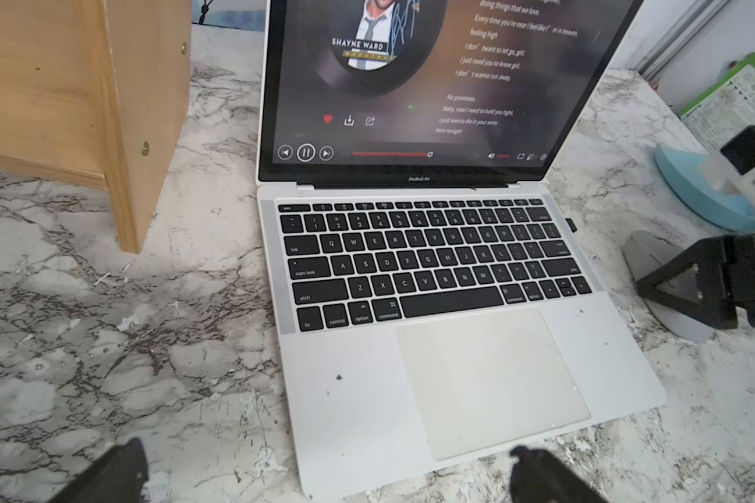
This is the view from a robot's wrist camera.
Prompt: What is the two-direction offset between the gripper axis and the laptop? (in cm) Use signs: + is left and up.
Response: (-8.9, 10.5)

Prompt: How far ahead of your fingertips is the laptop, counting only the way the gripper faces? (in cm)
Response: 24.8

